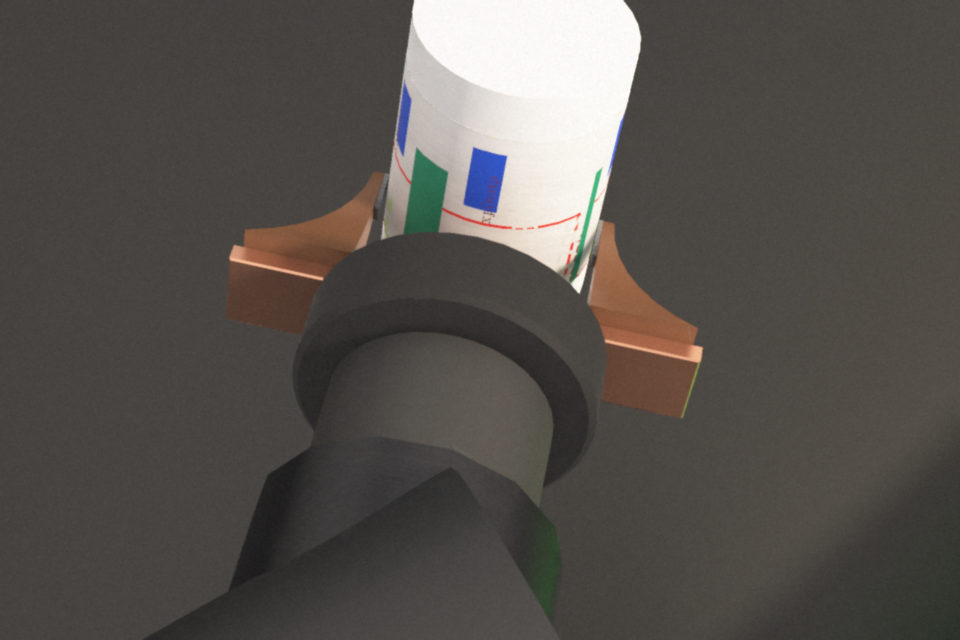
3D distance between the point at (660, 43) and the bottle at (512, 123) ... 413 mm.
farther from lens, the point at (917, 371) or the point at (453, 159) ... The point at (917, 371).
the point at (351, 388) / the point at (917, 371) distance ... 450 mm.
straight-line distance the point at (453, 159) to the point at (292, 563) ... 145 mm.
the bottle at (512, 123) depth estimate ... 524 mm.
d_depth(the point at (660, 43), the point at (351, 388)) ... 424 mm.
